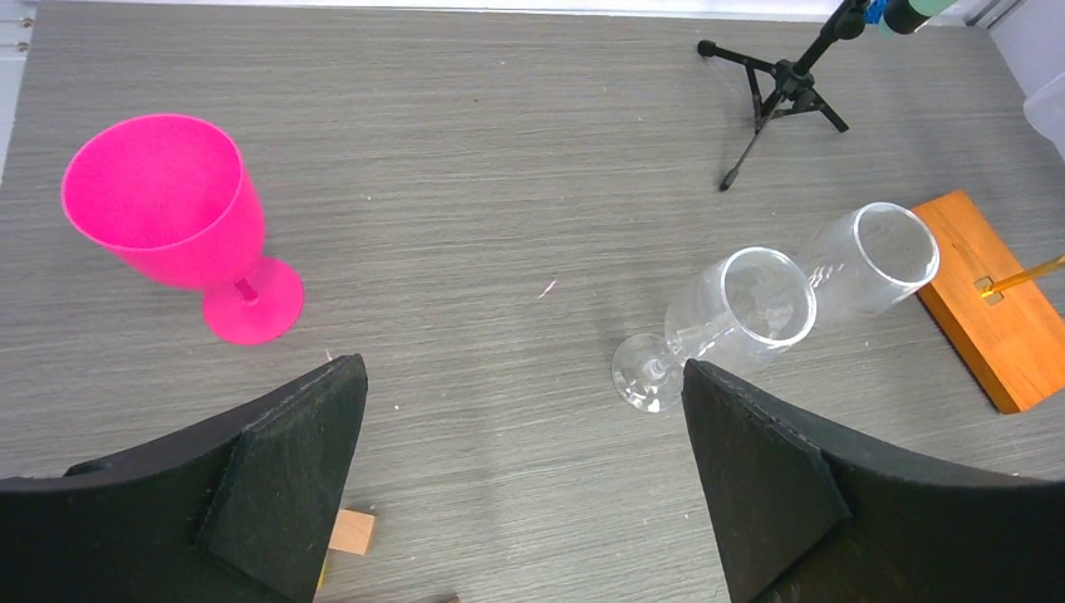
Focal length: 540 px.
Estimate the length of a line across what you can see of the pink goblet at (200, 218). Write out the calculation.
Physical span ≈ 18.1 cm
Edge pixels: (93, 138), (303, 295)
Span in the image = sqrt((303 - 93)^2 + (295 - 138)^2) = 262 px
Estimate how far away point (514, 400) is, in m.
0.43
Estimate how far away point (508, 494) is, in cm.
40.6
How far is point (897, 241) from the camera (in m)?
0.35
